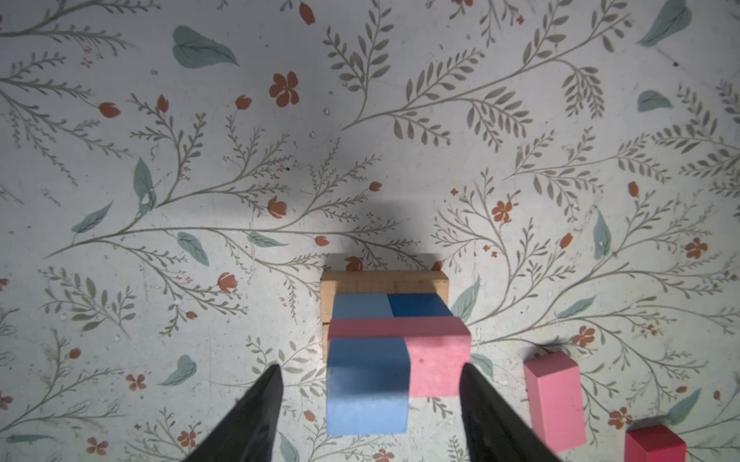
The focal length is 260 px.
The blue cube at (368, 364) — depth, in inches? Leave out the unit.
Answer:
3.6
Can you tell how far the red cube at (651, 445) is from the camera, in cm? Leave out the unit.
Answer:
18.9
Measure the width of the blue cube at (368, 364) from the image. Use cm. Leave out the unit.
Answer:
2.9
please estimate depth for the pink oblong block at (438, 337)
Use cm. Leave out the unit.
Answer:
10.7
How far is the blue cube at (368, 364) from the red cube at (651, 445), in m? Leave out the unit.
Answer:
0.249
